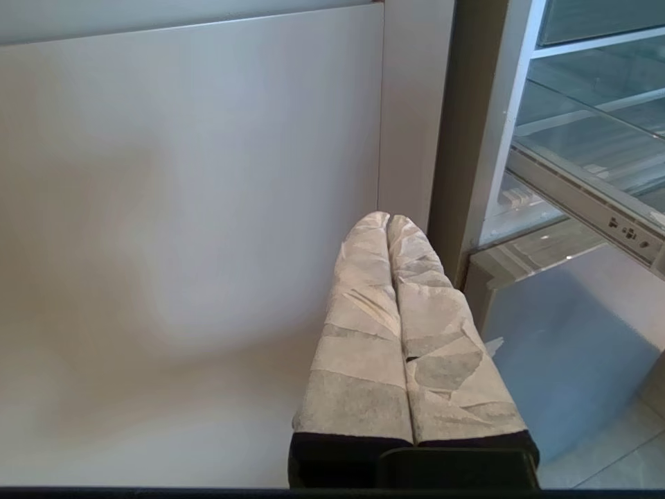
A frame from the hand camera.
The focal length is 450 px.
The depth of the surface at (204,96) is 319 millimetres.
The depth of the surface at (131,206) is 341 millimetres.
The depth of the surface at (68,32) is 270 millimetres.
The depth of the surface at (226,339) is 468 millimetres.
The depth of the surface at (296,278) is 462 millimetres.
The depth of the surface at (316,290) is 486 millimetres.
